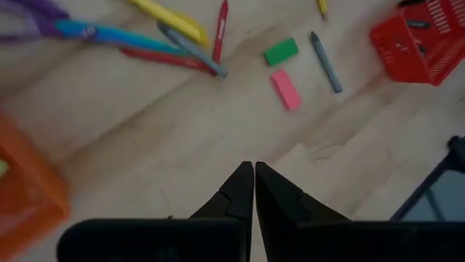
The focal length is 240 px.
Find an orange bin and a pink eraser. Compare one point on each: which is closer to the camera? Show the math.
Orange bin: at (34, 207), depth: about 20.9 cm
Pink eraser: at (285, 86), depth: about 29.1 cm
Compare the depths: 20.9 < 29.1
Closer: orange bin
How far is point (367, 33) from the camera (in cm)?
34.0
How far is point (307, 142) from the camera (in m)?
0.309
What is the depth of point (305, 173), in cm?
30.9
